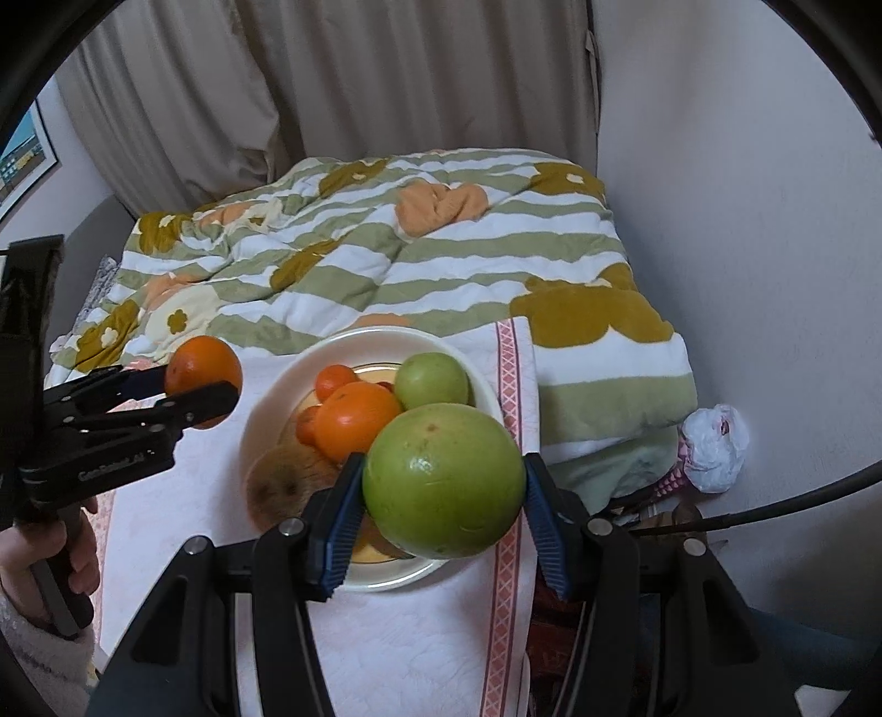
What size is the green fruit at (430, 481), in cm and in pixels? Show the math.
Real span ≈ 4.9 cm
Opposite edges: (362, 481), (525, 481)
Apparent span = 525 - 362 = 163 px
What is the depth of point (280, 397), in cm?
26.4
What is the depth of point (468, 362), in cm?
24.5
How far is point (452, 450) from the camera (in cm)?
8.9
